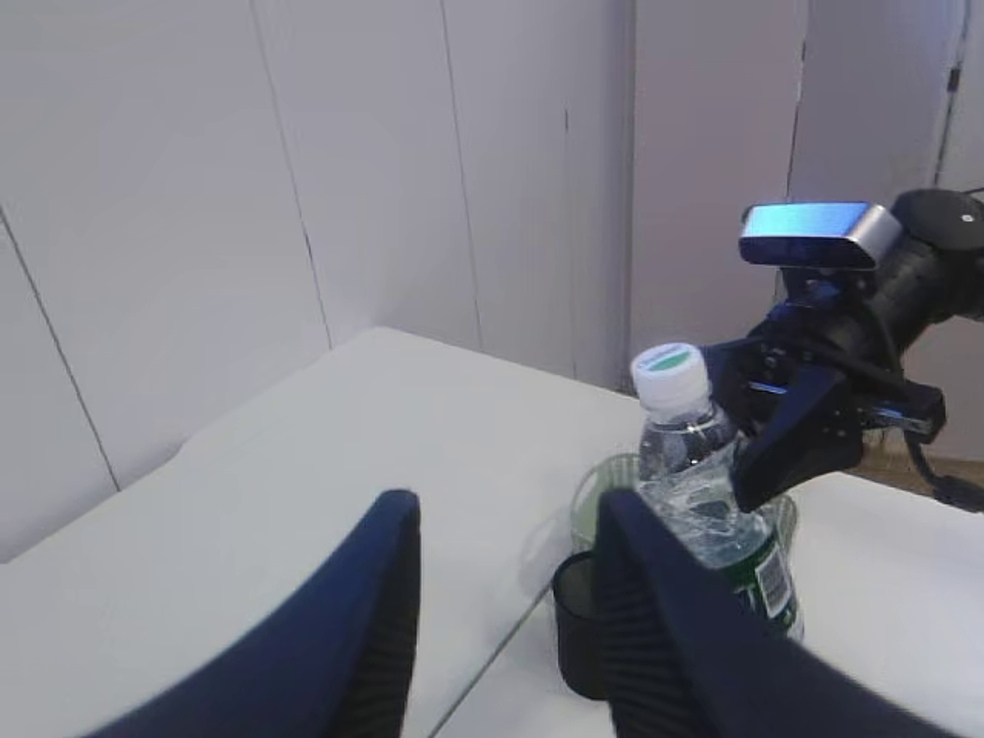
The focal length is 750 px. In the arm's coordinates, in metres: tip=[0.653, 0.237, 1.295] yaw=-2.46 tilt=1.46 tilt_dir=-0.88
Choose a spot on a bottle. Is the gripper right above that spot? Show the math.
Bottle: at (700, 478)
Where the gripper would land: below the image
Gap right in the image ≈ 0.086 m
Gap up in the image ≈ 0.202 m
Image right, in the arm's axes = (cos(yaw), sin(yaw)) = (cos(-2.46), sin(-2.46)) = (-0.777, -0.630)
Image up, in the arm's axes = (-sin(yaw), cos(yaw)) = (0.630, -0.777)
Move = gap right * image right + gap up * image up = 0.086 * (-0.777, -0.630) + 0.202 * (0.630, -0.777) = (0.060, -0.211) m
Target = tip + move = (0.653, 0.237) + (0.060, -0.211) = (0.713, 0.026) m
Distance to move = sqrt(0.060^2 + (-0.211)^2) = 0.219 m
Lined up (within 0.02 m)? 0.219 >= 0.02, so no
